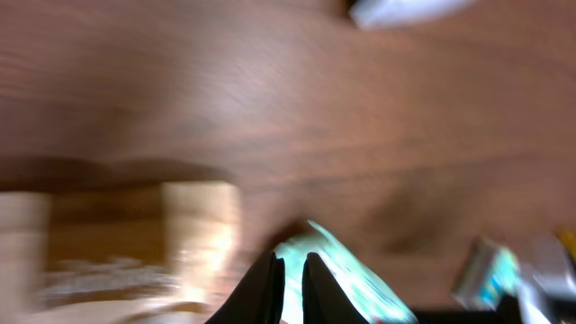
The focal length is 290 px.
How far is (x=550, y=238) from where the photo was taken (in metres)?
0.36

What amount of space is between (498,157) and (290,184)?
8.98 inches

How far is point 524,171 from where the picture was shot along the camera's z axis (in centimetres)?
31.8

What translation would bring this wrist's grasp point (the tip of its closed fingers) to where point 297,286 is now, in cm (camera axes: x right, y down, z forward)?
(0.7, 6.2, 12.9)

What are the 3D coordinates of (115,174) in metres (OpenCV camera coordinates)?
(-0.113, 0.008, 0.189)

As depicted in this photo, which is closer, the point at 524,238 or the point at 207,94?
the point at 207,94

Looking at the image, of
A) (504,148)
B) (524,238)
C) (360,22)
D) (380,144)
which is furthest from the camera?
(524,238)

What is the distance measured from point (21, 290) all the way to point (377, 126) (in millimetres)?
252

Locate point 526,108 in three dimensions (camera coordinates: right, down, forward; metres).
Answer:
(0.244, -0.056, 0.298)

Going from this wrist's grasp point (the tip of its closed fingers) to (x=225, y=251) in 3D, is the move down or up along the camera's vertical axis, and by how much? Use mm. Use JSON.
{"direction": "down", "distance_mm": 27}

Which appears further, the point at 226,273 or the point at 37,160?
the point at 226,273

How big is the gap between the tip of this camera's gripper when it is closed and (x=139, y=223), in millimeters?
117

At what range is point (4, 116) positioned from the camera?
0.540ft

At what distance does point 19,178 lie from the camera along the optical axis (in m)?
0.17

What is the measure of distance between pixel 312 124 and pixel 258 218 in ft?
0.28

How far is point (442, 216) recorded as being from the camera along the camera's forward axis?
0.29m

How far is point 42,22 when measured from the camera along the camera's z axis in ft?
0.53

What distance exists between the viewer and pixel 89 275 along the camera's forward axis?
0.516ft

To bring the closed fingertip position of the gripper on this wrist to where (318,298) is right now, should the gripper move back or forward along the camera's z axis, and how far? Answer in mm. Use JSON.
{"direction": "back", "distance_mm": 32}

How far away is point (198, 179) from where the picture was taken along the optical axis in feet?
0.68

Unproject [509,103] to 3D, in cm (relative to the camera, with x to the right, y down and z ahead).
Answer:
(22.0, -6.0, 28.9)

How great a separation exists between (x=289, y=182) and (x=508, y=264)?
27.0cm

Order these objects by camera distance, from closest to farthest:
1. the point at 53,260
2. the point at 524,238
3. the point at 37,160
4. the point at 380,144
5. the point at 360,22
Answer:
the point at 53,260, the point at 37,160, the point at 360,22, the point at 380,144, the point at 524,238

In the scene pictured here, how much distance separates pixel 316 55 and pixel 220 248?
0.504 feet

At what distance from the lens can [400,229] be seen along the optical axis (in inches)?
10.97

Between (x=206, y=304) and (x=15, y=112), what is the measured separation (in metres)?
0.16

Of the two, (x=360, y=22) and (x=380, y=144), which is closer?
(x=360, y=22)
